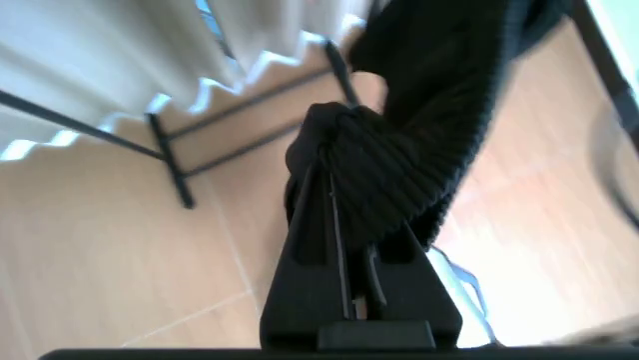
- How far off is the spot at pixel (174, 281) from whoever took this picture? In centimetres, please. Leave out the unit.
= 123.3
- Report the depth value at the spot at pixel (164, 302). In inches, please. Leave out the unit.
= 48.1
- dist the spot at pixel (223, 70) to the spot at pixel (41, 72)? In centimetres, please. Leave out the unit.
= 50.0
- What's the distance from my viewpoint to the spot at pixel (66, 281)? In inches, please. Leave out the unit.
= 48.0
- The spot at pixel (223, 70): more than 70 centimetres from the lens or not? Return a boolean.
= true
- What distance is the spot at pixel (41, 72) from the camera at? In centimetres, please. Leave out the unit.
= 89.0
